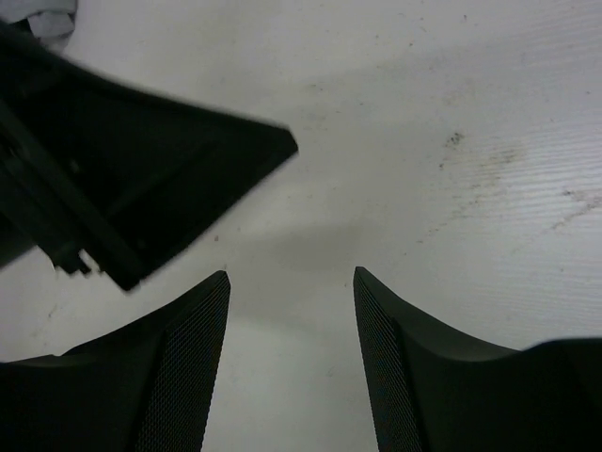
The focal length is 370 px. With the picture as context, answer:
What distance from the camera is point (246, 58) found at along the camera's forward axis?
321 mm

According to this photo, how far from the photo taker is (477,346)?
0.239ft

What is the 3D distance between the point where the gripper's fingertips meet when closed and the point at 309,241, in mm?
123

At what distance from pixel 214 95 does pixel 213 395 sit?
0.259m

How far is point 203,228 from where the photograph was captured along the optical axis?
13.0 cm

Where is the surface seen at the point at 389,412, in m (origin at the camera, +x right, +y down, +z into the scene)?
(0.021, 0.045, 0.090)

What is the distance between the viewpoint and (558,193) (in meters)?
0.199

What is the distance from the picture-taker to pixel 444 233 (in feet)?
0.739

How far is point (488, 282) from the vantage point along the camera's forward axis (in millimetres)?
211

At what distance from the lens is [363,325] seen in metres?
0.129

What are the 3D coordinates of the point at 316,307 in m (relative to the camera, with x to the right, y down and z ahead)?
(0.010, 0.055, 0.263)

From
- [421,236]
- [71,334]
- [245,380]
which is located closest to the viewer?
[421,236]

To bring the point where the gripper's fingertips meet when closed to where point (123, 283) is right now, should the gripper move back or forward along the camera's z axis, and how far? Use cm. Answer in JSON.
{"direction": "back", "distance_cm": 3.6}

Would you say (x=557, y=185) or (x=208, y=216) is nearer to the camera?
(x=208, y=216)

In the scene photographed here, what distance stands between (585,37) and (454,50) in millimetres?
67

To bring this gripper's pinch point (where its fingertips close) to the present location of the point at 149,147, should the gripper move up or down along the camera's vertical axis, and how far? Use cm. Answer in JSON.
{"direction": "up", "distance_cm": 4.7}

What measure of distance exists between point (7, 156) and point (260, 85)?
0.237m

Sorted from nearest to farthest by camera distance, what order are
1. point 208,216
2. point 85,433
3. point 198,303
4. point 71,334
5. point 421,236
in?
point 85,433 → point 198,303 → point 208,216 → point 421,236 → point 71,334

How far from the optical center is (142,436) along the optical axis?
72mm

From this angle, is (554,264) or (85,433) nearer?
(85,433)

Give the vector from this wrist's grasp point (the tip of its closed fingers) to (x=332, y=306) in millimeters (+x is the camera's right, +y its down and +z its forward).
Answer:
(26, 34, 108)

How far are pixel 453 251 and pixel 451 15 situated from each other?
0.153 m

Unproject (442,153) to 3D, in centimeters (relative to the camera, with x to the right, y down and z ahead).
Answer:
(8.8, -4.7, 23.1)

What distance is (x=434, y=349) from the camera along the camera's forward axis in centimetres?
7.0

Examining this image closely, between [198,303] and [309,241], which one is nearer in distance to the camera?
[198,303]

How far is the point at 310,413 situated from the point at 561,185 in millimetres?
211

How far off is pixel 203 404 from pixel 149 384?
0.042 metres
